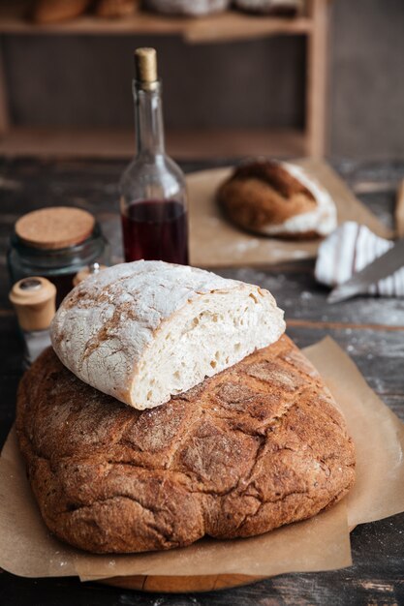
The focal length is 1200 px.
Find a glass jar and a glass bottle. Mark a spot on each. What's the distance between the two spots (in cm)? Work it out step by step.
Glass jar: at (56, 259), depth ≈ 126.0 cm
Glass bottle: at (153, 178), depth ≈ 132.9 cm
Gap across the image ≈ 13.6 cm
Depth gap = 132.9 - 126.0 = 6.9 cm
Total distance = √(gap across the image² + depth gap²) = √(13.6² + 6.9²) = 15.3 cm
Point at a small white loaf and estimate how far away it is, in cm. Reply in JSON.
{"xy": [160, 329], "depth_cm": 104.0}
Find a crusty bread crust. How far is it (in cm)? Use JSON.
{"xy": [182, 455], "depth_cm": 102.3}
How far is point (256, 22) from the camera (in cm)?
178.0
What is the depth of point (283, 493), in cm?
101.8
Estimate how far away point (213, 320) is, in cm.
108.2
